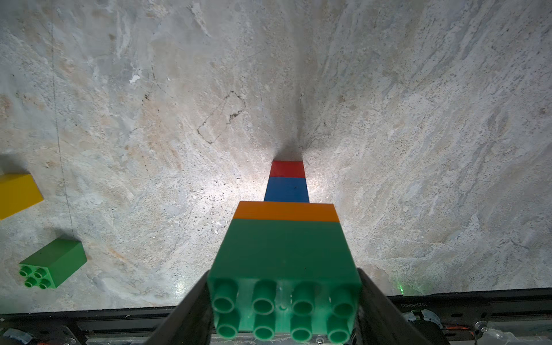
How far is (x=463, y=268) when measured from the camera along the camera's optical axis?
0.248 m

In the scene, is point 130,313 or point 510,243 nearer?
point 510,243

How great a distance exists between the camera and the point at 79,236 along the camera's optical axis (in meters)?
0.246

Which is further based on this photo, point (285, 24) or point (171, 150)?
point (171, 150)

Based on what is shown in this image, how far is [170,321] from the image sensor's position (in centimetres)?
6.5

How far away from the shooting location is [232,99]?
7.22 inches

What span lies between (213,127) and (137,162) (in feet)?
0.306

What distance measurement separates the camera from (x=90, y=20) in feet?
0.537

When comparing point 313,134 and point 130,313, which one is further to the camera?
point 130,313

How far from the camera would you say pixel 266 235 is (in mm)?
98

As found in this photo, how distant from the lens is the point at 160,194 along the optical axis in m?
0.222

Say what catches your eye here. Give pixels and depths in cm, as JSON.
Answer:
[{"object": "wide green brick", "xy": [285, 253], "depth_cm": 8.9}]

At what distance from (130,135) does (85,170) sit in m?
0.072

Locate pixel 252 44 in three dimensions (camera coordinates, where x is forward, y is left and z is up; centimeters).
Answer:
(16.7, 2.5, 10.1)

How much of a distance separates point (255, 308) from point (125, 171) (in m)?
0.216

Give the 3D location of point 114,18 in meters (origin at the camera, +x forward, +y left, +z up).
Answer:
(0.163, 0.140, 0.119)

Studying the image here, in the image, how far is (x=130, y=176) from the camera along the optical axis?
0.214 meters

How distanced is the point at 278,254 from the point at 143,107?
0.622ft
